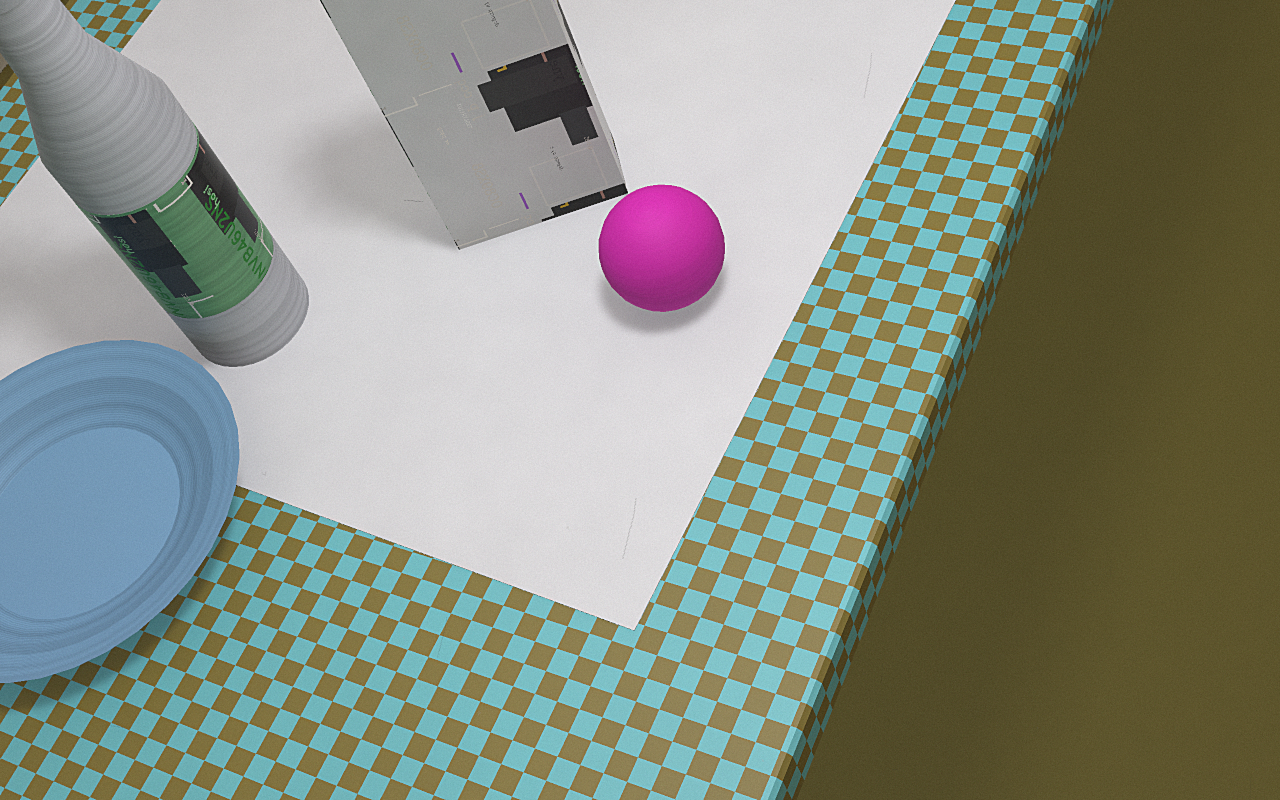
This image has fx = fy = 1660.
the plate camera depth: 75.5 cm
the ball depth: 69.2 cm
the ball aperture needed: 5.3 cm
